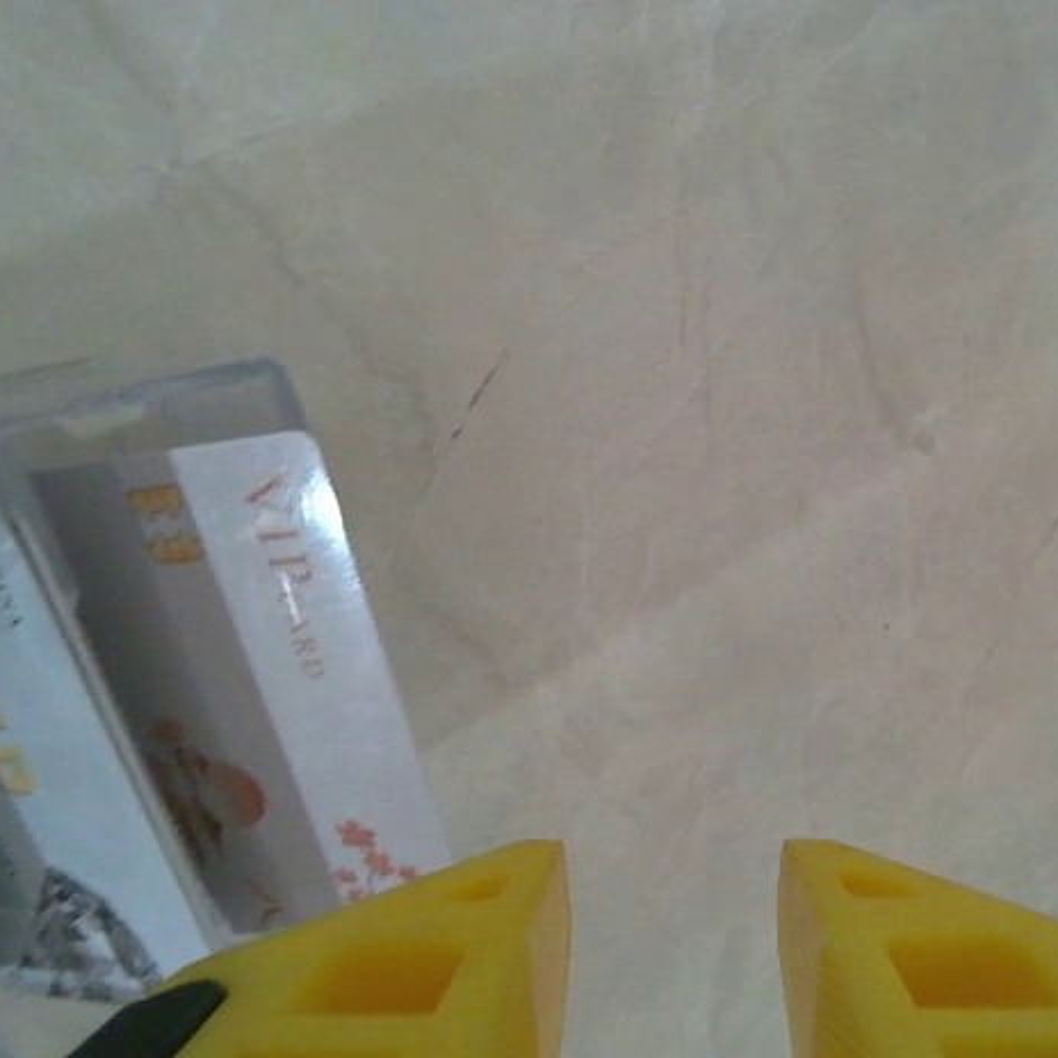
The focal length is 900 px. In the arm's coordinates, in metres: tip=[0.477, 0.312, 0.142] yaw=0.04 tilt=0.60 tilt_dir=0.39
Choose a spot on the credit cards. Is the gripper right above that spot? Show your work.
Credit cards: at (286, 662)
Where the gripper would land: (364, 593)
Offset right in the picture: about -0.026 m
Offset up in the picture: about 0.009 m, after correcting for the viewing angle (in raw pixels, the point is below the landing spot)
Picture right, in the arm's axes = (cos(yaw), sin(yaw)) = (cos(0.04), sin(0.04)) = (0.999, 0.040)
Picture up, in the arm's axes = (-sin(yaw), cos(yaw)) = (-0.040, 0.999)
Move = offset right * picture right + offset up * picture up = -0.026 * (0.999, 0.040) + 0.009 * (-0.040, 0.999) = (-0.026, 0.008) m
Goal = tip + move = (0.477, 0.312) + (-0.026, 0.008) = (0.451, 0.320) m
Distance to move = sqrt((-0.026)^2 + 0.008^2) = 0.027 m
Lined up (within 0.02 m)? 0.027 >= 0.02, so no
